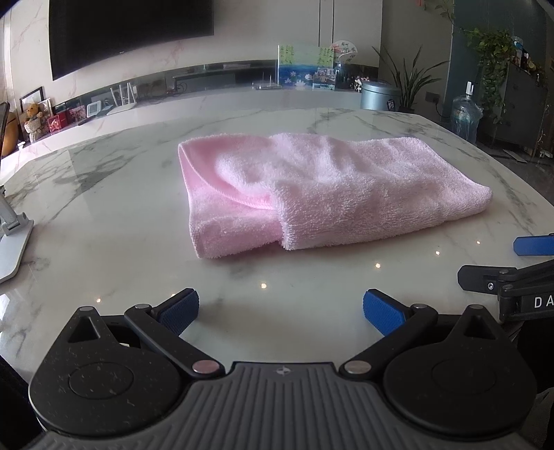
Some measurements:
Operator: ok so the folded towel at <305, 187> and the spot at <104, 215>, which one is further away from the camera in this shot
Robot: The spot at <104, 215>.
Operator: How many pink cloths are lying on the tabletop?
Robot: There is one pink cloth on the tabletop.
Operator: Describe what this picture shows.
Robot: A crumpled pink cloth lies on a pale tabletop in front of an open black gripper, with a dark screen, plants and various other items in the background.
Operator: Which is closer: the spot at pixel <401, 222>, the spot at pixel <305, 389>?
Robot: The spot at pixel <305, 389>.
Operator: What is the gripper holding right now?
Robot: The gripper isn't holding anything.
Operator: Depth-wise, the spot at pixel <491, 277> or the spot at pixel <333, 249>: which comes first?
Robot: The spot at pixel <491, 277>.
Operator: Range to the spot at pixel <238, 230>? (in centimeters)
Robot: 17.2 centimeters.
